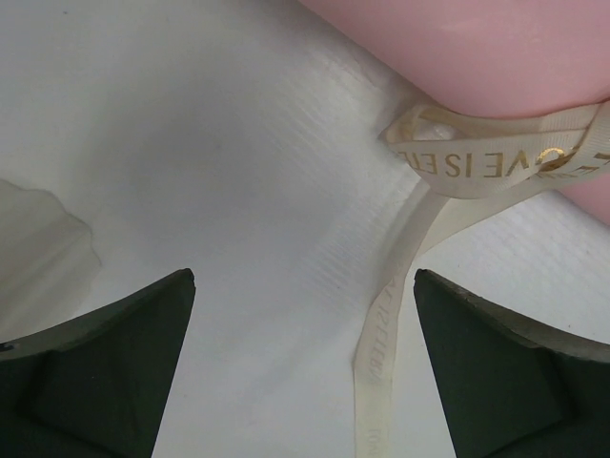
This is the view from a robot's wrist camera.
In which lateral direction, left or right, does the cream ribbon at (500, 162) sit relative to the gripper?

Right.

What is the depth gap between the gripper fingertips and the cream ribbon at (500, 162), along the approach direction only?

0.025 meters.

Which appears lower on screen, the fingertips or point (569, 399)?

Point (569, 399).

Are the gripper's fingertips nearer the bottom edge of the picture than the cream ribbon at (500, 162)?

Yes.

